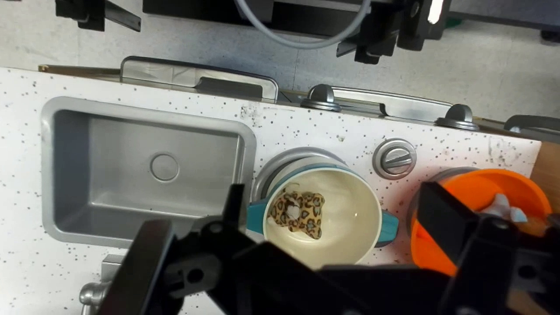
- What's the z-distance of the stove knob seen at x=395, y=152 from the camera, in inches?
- 15.7 in
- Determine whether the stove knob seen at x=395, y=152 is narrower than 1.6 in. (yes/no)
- no
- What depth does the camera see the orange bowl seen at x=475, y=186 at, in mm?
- 369 mm
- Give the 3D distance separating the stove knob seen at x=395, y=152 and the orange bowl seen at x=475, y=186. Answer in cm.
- 9.5 cm
